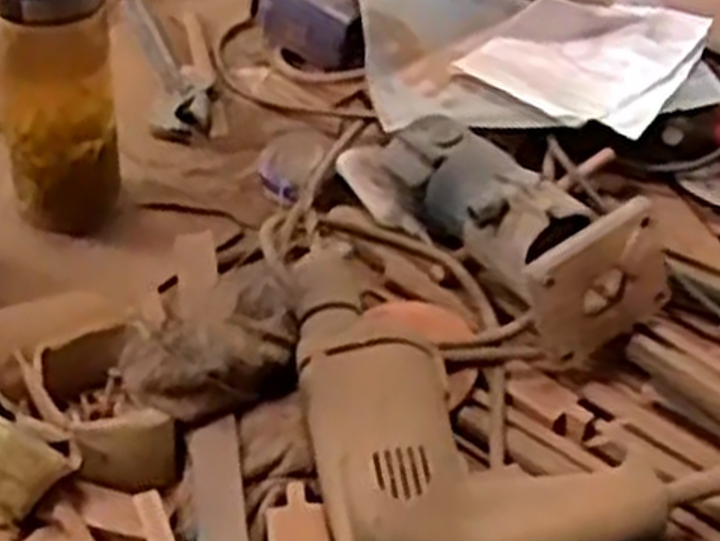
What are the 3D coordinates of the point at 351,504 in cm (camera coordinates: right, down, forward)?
(-0.4, 11.7, 60.1)

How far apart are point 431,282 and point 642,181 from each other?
0.219m

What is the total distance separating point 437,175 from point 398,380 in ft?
0.620

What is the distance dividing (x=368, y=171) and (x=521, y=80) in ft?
0.472

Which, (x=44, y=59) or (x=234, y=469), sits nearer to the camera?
(x=234, y=469)

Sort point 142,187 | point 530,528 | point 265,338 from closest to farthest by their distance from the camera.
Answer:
point 530,528, point 265,338, point 142,187

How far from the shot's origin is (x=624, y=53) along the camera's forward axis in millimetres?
936

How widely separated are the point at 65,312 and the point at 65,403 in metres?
0.055

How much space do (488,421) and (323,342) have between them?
0.378ft

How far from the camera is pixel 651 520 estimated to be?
615mm

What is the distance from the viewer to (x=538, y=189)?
28.92 inches

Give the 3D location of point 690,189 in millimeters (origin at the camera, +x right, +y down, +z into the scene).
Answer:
(258, -63, 915)

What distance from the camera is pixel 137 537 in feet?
2.127

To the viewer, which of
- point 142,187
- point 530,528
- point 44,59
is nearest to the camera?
point 530,528

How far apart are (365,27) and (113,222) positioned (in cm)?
25.9

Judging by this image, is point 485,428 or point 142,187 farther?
point 142,187

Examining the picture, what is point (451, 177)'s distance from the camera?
788 millimetres

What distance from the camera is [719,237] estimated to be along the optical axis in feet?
2.946

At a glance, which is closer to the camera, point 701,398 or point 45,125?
point 701,398

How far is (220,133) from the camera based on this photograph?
3.106 feet

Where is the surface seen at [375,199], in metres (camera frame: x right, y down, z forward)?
(0.012, -0.052, 0.862)

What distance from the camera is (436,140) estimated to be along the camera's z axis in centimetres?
81.1

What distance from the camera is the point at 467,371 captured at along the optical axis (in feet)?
2.344
